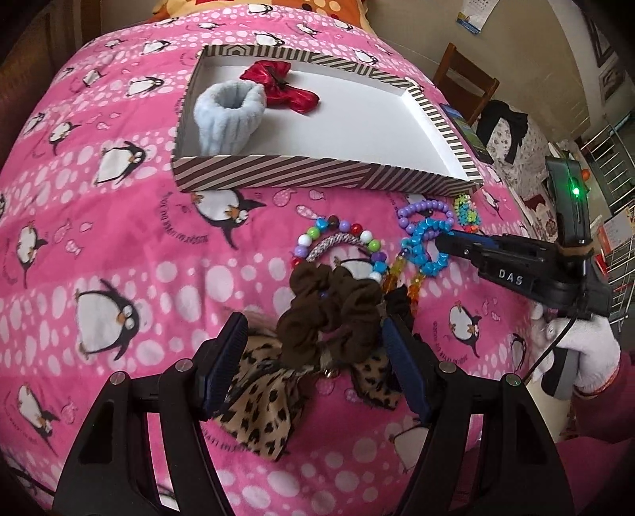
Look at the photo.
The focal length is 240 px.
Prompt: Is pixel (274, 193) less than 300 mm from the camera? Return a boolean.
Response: true

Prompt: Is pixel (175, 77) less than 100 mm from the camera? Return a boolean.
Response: false

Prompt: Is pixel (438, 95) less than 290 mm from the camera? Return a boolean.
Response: false

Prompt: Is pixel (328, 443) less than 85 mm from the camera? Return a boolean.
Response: false

